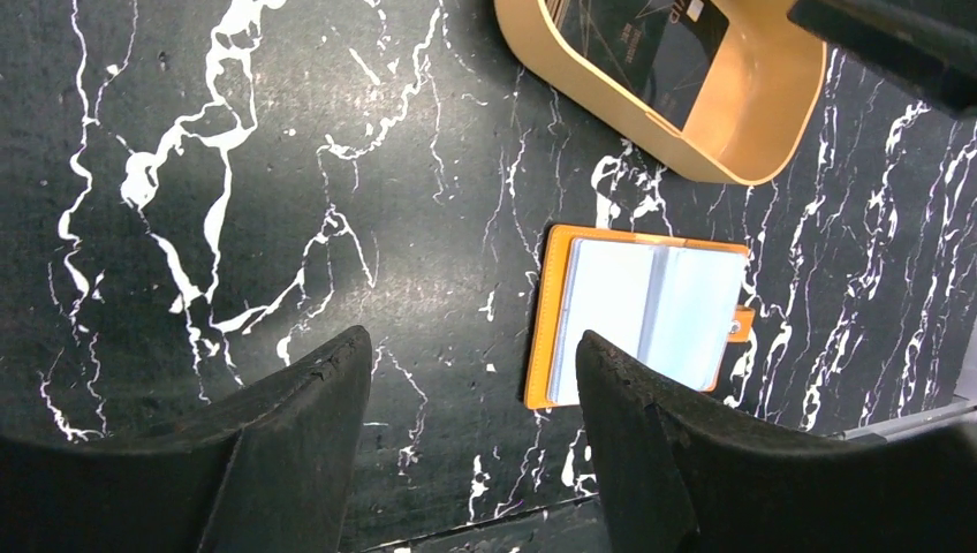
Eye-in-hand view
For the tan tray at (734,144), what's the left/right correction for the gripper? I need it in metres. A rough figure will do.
right by 0.16
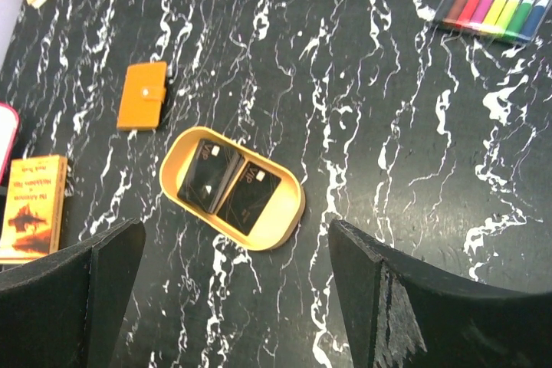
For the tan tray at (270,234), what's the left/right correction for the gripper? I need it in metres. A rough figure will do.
right by 0.03
